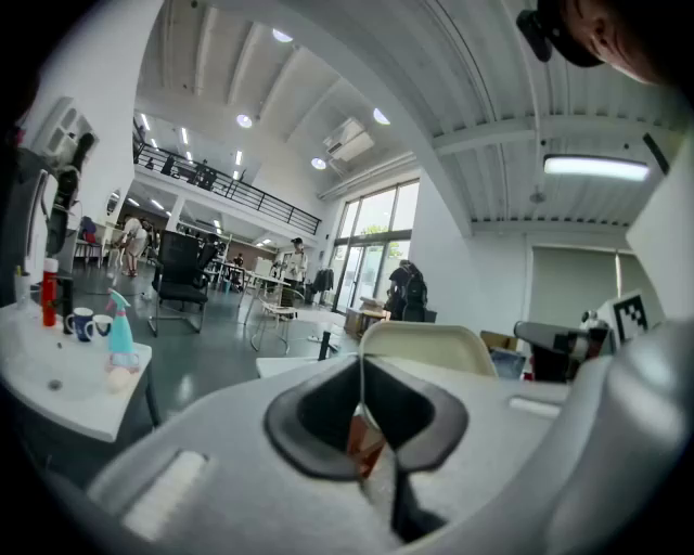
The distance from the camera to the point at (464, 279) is 257.6 centimeters.
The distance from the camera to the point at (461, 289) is 257.7 centimeters.
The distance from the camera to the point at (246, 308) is 279.4 centimeters.
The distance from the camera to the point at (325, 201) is 664.8 centimeters.
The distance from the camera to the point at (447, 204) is 198.7 centimeters.
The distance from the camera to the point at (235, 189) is 457.9 centimeters.
